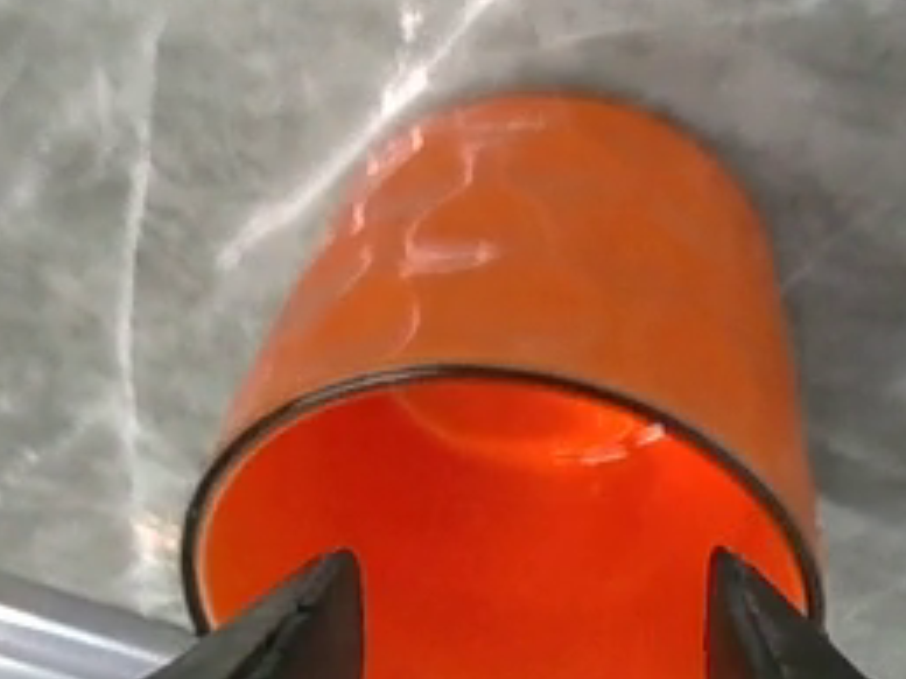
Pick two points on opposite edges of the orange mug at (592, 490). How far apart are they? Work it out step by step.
Physical size: about 8.3 cm
Edges: (279, 319), (816, 613)
Apparent size = sqrt((816 - 279)^2 + (613 - 319)^2) = 612 px
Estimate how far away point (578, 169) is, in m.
0.207
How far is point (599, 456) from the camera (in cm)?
26.5
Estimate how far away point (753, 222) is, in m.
0.235
